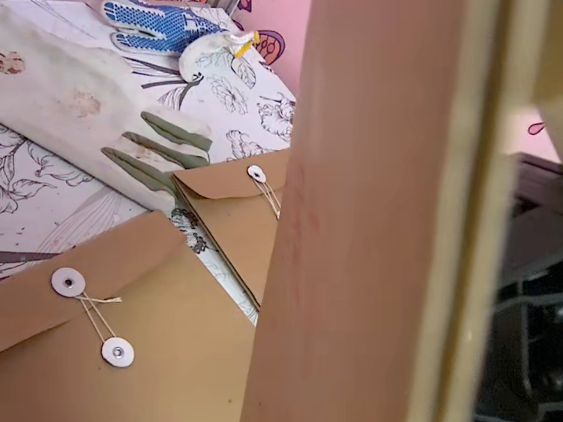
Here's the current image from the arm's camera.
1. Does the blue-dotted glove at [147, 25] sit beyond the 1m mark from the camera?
no
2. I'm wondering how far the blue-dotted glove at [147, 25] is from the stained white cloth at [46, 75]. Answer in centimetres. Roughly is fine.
17
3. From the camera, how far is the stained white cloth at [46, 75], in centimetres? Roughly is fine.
52
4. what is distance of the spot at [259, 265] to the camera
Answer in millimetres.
520
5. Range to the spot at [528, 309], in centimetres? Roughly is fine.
13
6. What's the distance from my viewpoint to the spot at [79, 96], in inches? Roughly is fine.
21
